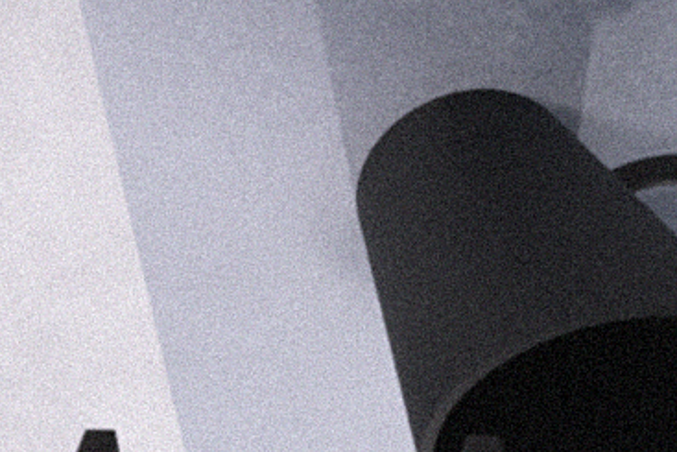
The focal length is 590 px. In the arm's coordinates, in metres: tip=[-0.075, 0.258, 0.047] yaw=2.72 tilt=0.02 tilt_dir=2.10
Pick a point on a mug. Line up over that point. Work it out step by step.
Mug: at (559, 257)
Where the gripper would land: (277, 161)
Error right in the image: about 0.056 m
Error up in the image: about 0.025 m, after correcting for the viewing angle (in raw pixels, the point is below the landing spot)
Image right, in the arm's axes = (cos(yaw), sin(yaw)) = (cos(2.72), sin(2.72)) = (-0.912, 0.409)
Image up, in the arm's axes = (-sin(yaw), cos(yaw)) = (-0.409, -0.912)
Move = error right * image right + error up * image up = 0.056 * (-0.912, 0.409) + 0.025 * (-0.409, -0.912) = (-0.061, 0.000) m
Target = tip + move = (-0.075, 0.258) + (-0.061, 0.000) = (-0.136, 0.258) m
Length of the move = sqrt((-0.061)^2 + 0.000^2) = 0.061 m
Lined up before the move (within 0.02 m)? 0.061 >= 0.02, so no
